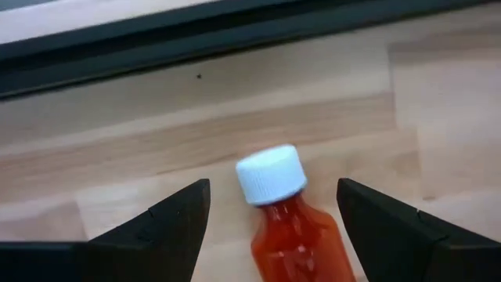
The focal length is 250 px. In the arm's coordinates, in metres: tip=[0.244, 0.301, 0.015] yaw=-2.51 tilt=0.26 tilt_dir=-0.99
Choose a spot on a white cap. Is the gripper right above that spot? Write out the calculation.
White cap: at (272, 175)
Spot straight below the gripper: (274, 183)
Gap right in the image ≈ -0.001 m
Gap up in the image ≈ 0.003 m
Image right, in the arm's axes = (cos(yaw), sin(yaw)) = (cos(-2.51), sin(-2.51)) = (-0.807, -0.590)
Image up, in the arm's axes = (-sin(yaw), cos(yaw)) = (0.590, -0.807)
Move = gap right * image right + gap up * image up = -0.001 * (-0.807, -0.590) + 0.003 * (0.590, -0.807) = (0.003, -0.002) m
Goal = tip + move = (0.244, 0.301) + (0.003, -0.002) = (0.247, 0.299) m
Length of the move = sqrt(0.003^2 + (-0.002)^2) = 0.004 m
Lined up (within 0.02 m)? 0.004 < 0.02, so yes
